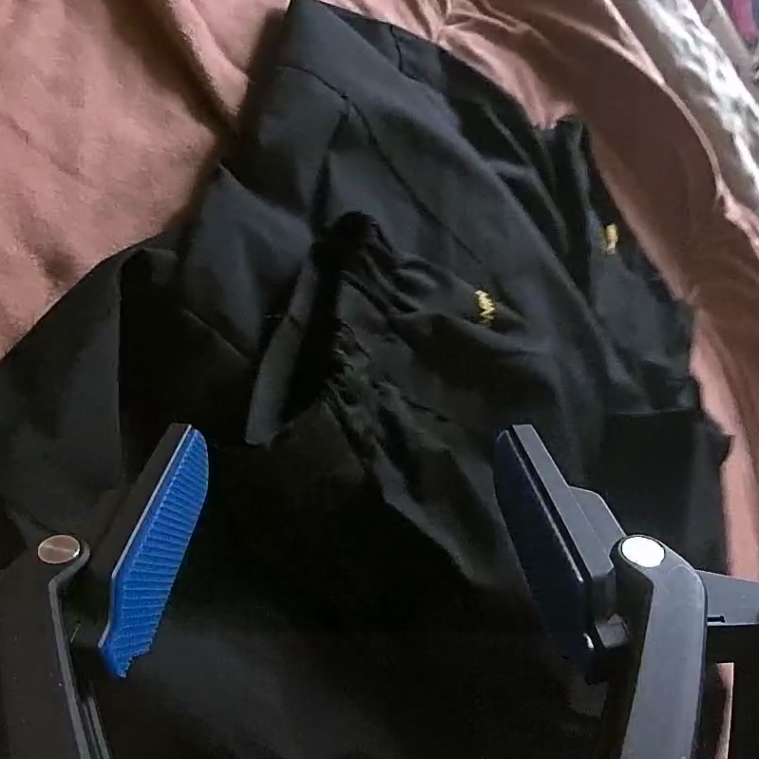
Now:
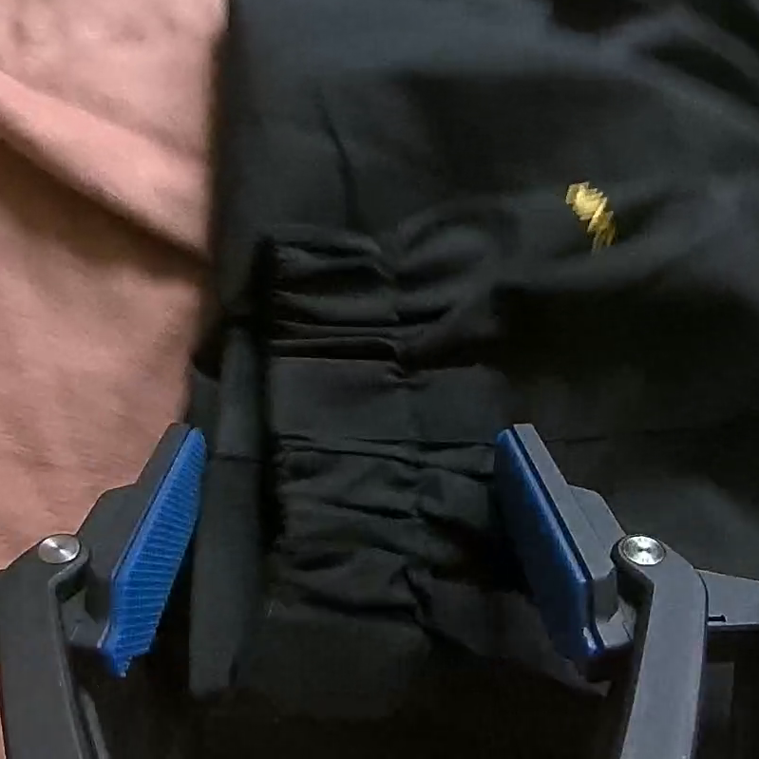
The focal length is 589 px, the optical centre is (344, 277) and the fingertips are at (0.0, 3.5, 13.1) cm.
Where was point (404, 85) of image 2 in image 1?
[382, 113]
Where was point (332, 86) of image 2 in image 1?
[349, 87]
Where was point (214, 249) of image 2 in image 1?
[241, 126]
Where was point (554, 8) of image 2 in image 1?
[461, 124]
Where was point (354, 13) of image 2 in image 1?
[368, 55]
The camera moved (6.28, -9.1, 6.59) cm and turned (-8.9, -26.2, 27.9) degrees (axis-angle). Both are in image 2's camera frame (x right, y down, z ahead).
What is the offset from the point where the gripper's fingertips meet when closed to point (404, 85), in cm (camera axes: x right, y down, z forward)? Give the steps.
In image 1: (382, 113)
Lens distortion: small
Without the rotation = (382, 113) rotated by (8.9, 26.2, -27.9) degrees = (554, -85)
Parallax in y = -85 - 85 = -170 px
Pixels from centre = -85 - 277 = -362 px
Depth = (focal length * move down - pixels from centre * move ahead) / parallax = (589 * (-9.1) - (-362) * 6.59) / (-170) = (-5359.9 - (-2385.58)) / (-170) = -2974.32 / (-170) = 17.5 cm
Right of the camera: about 1.9 cm
Down from the camera: about -5.9 cm
Offset = (right, down, depth) - fingertips = (1.9, -5.9, 17.5) - (0.0, 3.5, 13.1) = (1.9, -9.4, 4.4) cm
Between the fingers? no
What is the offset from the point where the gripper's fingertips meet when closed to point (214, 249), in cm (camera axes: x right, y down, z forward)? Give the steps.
In image 1: (241, 126)
Lens distortion: small
Without the rotation = (241, 126) rotated by (8.9, 26.2, -27.9) degrees = (420, 30)
Parallax in y = 30 - 249 = -219 px
Pixels from centre = 30 - 277 = -247 px
Depth = (focal length * move down - pixels from centre * move ahead) / parallax = (589 * (-9.1) - (-247) * 6.59) / (-219) = (-5359.9 - (-1627.73)) / (-219) = -3732.17 / (-219) = 17.0 cm
Right of the camera = (x - centre x) * depth / focal length = (214 - 344) * 17.0 / 589 = -3.8 cm
Down from the camera = (y - centre y) * depth / focal length = (249 - 277) * 17.0 / 589 = -0.8 cm
Offset = (right, down, depth) - fingertips = (-3.8, -0.8, 17.0) - (0.0, 3.5, 13.1) = (-3.8, -4.3, 3.9) cm
Between the fingers? no
